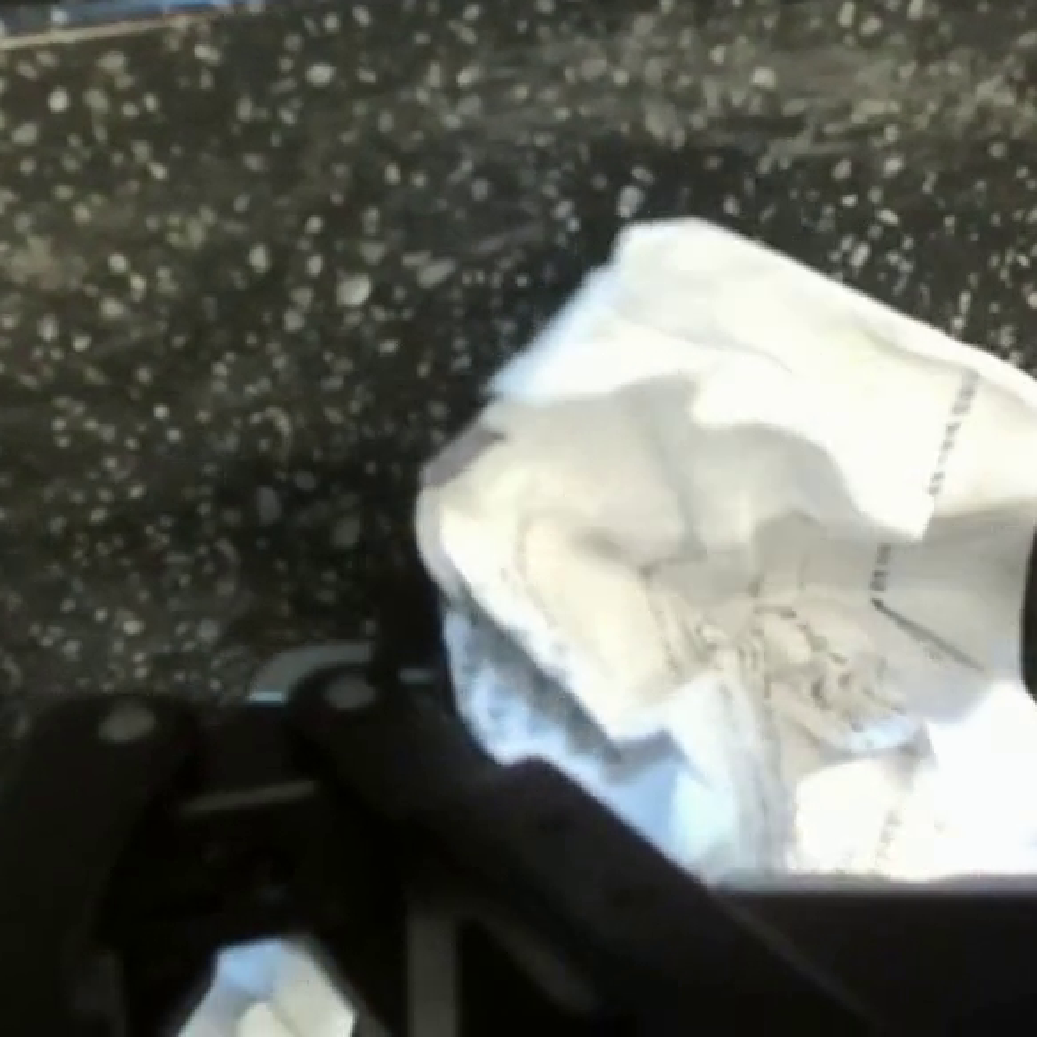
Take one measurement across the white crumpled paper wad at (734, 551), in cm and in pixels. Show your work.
Real size ≈ 7.0 cm
Opposite edges: (417, 520), (1021, 580)
Apparent size = √((1021 − 417)² + (580 − 520)²) = 607 px
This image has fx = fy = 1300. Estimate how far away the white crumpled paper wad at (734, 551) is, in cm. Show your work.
Distance from the camera = focal length × real size / apparent size = 1300 × 7.0 / 607 = 15.0 cm
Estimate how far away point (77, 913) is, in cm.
8.9
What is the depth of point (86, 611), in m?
0.16
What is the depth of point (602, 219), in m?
0.14
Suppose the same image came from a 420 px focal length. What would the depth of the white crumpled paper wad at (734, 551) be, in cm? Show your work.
Distance from the camera = focal length × real size / apparent size = 420 × 7.0 / 607 = 4.8 cm
